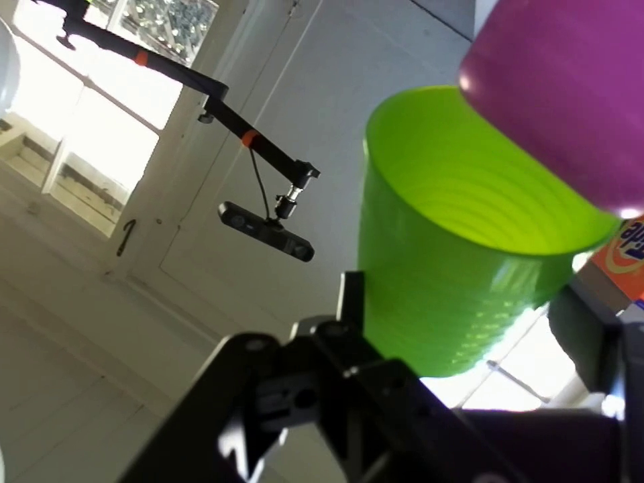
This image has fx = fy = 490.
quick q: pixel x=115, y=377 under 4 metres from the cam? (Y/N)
Y
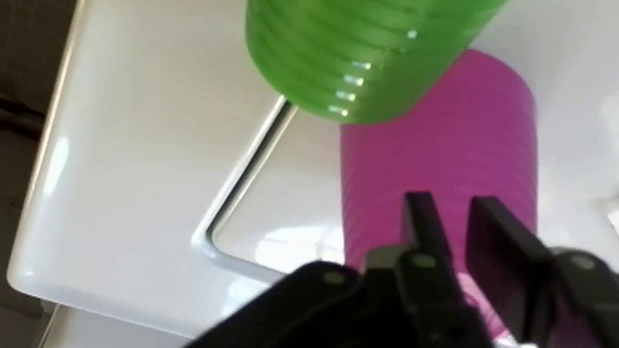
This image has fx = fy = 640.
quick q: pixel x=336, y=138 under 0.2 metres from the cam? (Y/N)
N
